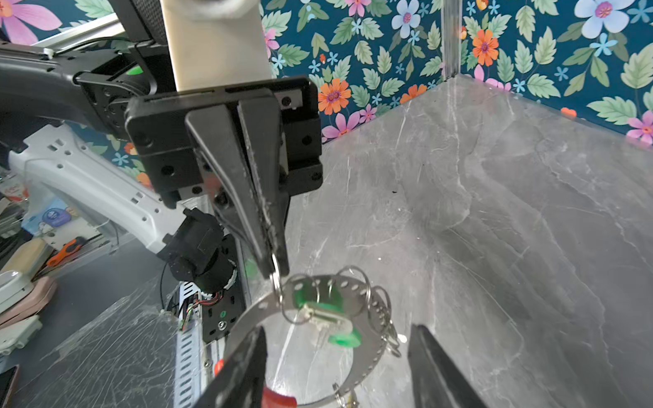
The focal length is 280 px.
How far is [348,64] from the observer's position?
2.373 feet

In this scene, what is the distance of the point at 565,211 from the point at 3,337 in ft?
3.298

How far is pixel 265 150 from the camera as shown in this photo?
127mm

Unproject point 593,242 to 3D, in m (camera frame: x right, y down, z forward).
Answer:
(0.374, 0.050, 0.383)

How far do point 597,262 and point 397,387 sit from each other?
0.306 m

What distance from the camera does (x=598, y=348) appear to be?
314mm

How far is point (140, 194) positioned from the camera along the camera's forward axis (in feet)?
1.343

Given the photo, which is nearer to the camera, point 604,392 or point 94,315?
point 604,392

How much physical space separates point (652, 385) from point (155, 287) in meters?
0.722

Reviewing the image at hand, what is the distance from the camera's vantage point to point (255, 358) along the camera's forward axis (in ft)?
0.287

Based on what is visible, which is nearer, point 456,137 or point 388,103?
point 456,137

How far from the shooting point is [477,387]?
1.078 feet

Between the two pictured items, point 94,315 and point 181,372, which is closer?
point 181,372

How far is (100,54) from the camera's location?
24.2cm

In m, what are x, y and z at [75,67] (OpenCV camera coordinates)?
(-0.204, -0.105, 0.227)

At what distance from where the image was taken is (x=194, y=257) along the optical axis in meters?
0.440

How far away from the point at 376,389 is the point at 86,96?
408 mm

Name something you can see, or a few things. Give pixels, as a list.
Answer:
- green key (324,305)
